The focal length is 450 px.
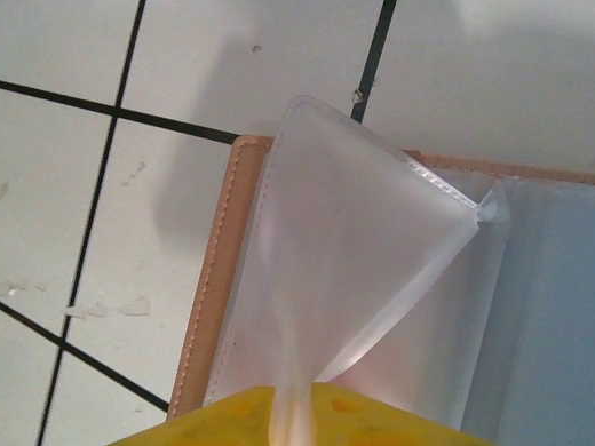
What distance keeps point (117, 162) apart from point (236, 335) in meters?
0.087

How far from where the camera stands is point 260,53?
15.4 centimetres

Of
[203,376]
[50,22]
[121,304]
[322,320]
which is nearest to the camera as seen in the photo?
[322,320]

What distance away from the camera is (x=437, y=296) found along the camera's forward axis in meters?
0.117

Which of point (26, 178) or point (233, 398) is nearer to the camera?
point (233, 398)

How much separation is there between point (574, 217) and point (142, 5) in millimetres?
167

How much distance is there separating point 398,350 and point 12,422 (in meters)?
0.184

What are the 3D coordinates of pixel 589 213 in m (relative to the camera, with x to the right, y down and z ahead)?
(0.067, -0.002, 0.105)

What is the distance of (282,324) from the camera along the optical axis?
13.2 cm

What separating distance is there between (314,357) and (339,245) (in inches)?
1.30

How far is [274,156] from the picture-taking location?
0.141 metres

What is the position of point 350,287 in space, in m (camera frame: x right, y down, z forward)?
(0.015, 0.018, 0.126)

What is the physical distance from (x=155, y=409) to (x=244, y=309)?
0.060m

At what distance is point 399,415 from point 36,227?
184mm

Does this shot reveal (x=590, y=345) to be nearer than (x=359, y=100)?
Yes

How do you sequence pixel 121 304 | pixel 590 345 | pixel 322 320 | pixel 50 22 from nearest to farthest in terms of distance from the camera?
pixel 590 345 → pixel 322 320 → pixel 121 304 → pixel 50 22

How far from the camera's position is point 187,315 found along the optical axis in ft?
0.524

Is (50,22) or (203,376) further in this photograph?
(50,22)

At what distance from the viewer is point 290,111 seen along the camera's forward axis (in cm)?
14.3

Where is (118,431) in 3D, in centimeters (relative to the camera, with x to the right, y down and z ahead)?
(-7.0, 8.2, 17.0)

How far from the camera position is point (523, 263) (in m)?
0.110

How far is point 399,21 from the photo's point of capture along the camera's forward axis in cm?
13.5

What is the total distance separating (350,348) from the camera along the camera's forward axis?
125mm
